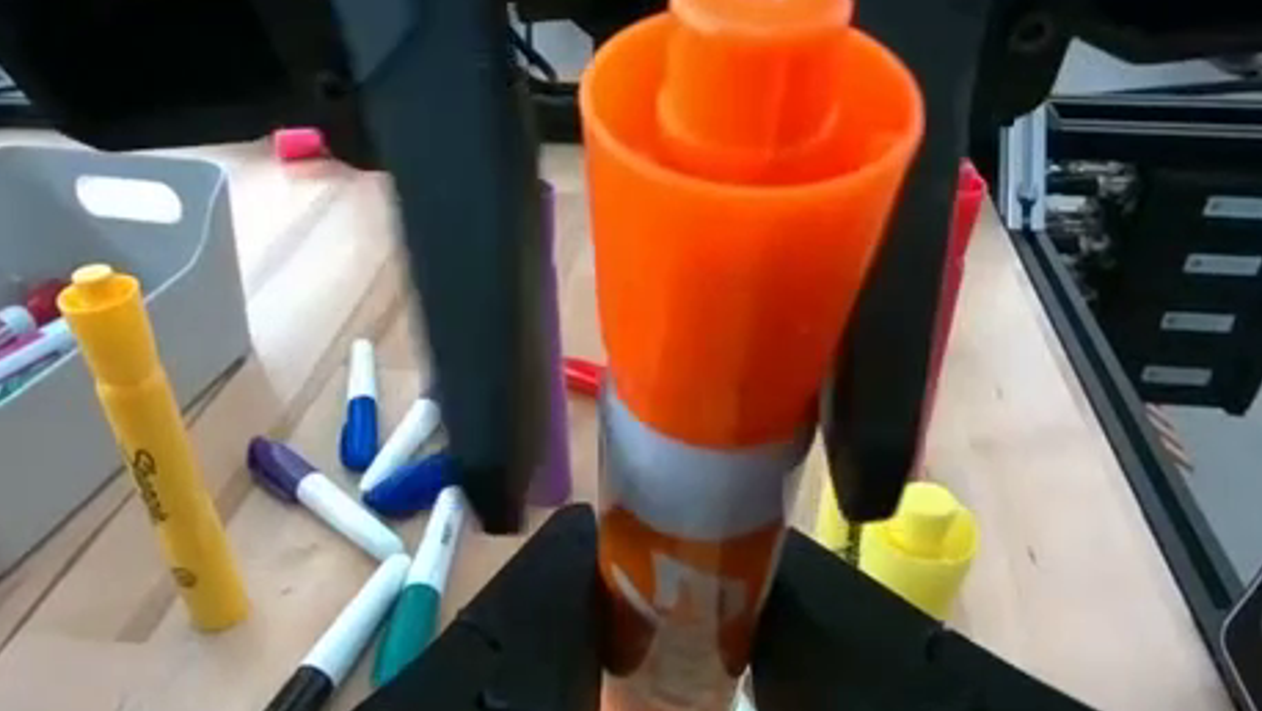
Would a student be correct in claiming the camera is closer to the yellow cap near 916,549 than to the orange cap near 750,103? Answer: No
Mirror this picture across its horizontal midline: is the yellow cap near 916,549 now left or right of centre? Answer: Right
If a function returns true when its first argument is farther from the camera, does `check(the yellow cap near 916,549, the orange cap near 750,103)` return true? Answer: Yes
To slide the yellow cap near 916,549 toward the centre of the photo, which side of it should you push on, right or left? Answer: Right
